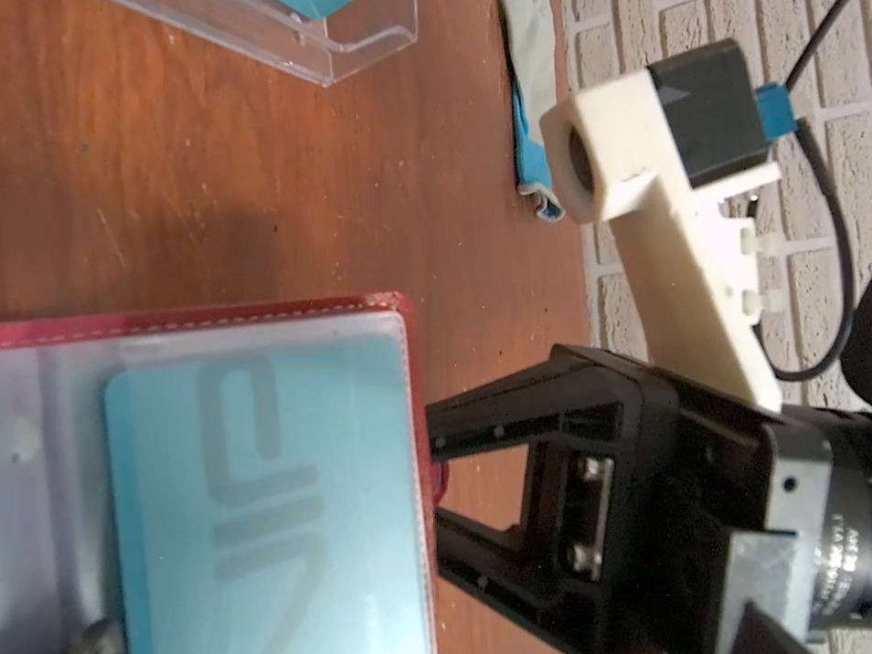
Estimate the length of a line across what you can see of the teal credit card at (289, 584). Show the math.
True size ≈ 5.4 cm
Edge pixels: (124, 600), (428, 571)
Apparent size = √((428 − 124)² + (600 − 571)²) = 305 px
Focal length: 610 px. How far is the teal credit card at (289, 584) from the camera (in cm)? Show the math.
Depth = focal length × true size ÷ apparent size = 610 × 5.4 ÷ 305 = 10.8 cm
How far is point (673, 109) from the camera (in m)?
0.149
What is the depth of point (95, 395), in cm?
9.4
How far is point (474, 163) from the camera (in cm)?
32.6
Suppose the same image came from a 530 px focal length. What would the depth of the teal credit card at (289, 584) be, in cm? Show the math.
Depth = focal length × true size ÷ apparent size = 530 × 5.4 ÷ 305 = 9.4 cm
